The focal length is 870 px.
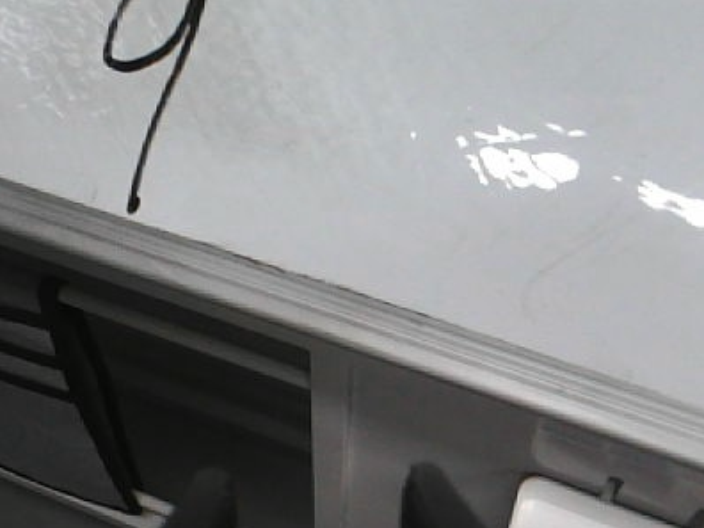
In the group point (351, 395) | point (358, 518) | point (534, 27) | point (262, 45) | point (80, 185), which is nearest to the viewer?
point (534, 27)

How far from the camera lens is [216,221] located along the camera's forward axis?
0.326 metres

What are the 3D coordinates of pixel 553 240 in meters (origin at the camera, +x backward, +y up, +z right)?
(-0.294, 0.008, 0.067)

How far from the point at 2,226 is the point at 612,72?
235 millimetres

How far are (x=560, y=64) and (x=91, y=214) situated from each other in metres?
0.183

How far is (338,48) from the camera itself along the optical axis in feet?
0.996

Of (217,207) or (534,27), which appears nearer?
(534,27)

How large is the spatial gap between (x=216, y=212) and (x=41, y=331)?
0.697ft

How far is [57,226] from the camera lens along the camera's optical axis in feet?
1.118

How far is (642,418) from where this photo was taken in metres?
0.292

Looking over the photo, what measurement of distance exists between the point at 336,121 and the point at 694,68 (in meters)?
0.115

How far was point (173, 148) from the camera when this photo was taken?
32.7 cm

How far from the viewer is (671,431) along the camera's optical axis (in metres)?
0.290

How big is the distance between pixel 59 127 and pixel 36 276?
0.144 meters

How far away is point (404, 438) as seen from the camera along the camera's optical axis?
1.449ft

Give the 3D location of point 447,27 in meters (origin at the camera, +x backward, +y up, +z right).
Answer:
(-0.293, 0.078, 0.031)

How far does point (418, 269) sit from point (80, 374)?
0.951ft

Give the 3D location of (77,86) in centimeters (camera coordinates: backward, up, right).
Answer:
(-33.3, 6.8, -10.5)

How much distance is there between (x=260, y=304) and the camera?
32.1 cm

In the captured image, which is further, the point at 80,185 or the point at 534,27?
the point at 80,185

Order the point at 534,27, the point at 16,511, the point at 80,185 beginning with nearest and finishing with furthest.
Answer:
the point at 534,27
the point at 80,185
the point at 16,511

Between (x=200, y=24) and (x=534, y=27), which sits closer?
(x=534, y=27)

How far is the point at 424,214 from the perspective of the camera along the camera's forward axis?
0.304 m
